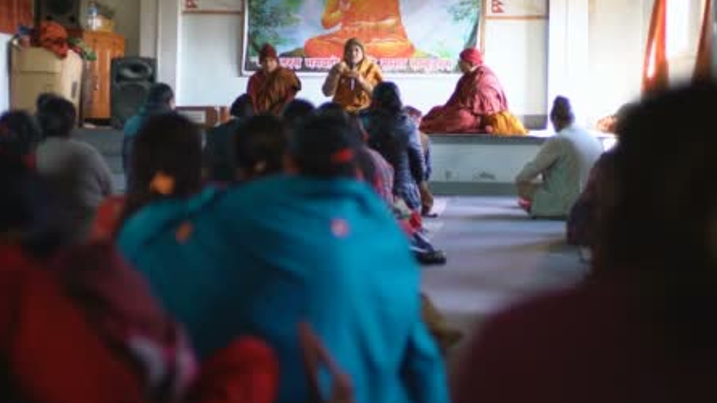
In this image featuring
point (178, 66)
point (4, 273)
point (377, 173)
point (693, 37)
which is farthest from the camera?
point (178, 66)

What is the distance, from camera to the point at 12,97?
11061 mm

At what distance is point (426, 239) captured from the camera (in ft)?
20.7

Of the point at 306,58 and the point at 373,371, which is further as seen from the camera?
the point at 306,58

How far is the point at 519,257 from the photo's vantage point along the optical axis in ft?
21.1

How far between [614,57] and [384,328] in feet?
36.5

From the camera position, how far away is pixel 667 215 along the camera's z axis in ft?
3.42

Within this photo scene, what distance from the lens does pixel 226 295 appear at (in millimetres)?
2199

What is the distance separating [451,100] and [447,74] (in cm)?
213

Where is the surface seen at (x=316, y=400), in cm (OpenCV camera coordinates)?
(-6, 28, 175)

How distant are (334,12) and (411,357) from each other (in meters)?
10.4

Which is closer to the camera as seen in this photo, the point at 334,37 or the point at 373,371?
the point at 373,371

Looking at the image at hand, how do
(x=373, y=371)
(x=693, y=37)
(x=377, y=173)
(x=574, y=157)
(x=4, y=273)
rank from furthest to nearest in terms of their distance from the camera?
(x=693, y=37) > (x=574, y=157) > (x=377, y=173) > (x=373, y=371) > (x=4, y=273)

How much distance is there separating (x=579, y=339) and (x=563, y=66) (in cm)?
1165

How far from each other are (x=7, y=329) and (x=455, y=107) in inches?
366

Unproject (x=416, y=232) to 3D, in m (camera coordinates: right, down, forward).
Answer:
(0.29, 0.16, 6.20)

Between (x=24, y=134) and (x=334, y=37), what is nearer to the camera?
(x=24, y=134)

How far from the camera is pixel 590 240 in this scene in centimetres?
467

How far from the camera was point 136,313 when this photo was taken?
4.70ft

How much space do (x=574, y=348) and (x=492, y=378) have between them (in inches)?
3.2

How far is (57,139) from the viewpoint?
14.8 ft

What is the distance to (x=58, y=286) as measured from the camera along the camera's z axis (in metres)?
1.37

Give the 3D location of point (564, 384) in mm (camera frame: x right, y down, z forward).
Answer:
(177, 157, 1055)
